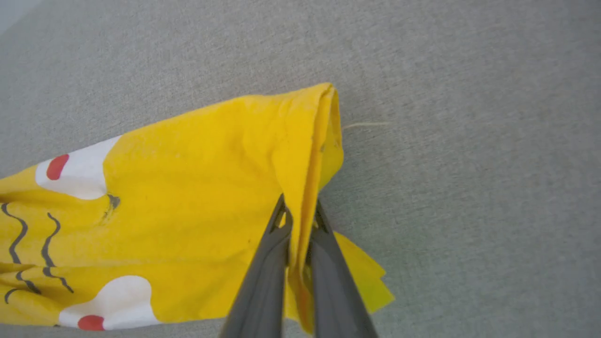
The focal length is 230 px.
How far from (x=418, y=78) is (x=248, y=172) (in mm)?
107

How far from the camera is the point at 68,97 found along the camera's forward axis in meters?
0.197

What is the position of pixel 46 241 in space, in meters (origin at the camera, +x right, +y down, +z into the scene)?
(-0.189, 0.055, 0.164)

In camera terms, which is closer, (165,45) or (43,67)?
(165,45)

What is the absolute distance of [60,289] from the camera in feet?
0.533

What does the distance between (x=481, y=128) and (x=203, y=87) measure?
0.553 ft

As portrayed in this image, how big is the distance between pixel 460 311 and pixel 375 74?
131mm

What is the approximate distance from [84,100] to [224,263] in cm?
18.7

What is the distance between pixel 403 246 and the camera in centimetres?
11.9

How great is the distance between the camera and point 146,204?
145 mm

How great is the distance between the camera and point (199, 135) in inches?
5.07

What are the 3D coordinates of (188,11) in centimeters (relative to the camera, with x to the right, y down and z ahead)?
(-8.5, -12.2, 17.6)

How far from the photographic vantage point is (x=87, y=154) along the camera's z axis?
0.153m

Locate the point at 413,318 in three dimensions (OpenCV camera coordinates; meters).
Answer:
(0.059, 0.077, 0.115)

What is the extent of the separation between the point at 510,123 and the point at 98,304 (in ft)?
0.902

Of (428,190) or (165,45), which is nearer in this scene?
(428,190)

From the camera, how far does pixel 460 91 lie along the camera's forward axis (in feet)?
0.393

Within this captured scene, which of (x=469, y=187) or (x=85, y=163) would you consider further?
(x=85, y=163)

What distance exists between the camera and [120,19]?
7.80 inches

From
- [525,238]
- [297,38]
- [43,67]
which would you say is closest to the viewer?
[525,238]

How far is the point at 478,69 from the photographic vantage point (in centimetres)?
11.9

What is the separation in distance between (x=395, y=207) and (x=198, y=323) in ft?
0.449

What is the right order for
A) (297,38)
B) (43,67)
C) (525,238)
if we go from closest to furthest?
1. (525,238)
2. (297,38)
3. (43,67)
